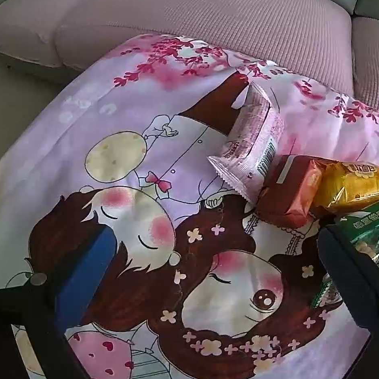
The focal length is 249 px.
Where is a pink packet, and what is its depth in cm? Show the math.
Location: (250, 139)
Opposite edges: (230, 130), (274, 155)
Span in the image = √((274 − 230)² + (155 − 130)²) = 51 px
Real span ≈ 4.7 cm
Distance = focal length × real span ÷ span in the image = 249 × 4.7 ÷ 51 = 22.9 cm
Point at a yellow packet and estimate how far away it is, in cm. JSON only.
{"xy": [357, 188], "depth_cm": 19.4}
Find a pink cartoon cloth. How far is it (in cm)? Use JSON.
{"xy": [135, 186], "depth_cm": 22.3}
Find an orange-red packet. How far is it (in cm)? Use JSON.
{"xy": [290, 191], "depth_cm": 19.6}
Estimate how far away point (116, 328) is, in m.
0.16
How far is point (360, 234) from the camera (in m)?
0.17
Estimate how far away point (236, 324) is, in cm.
16.9
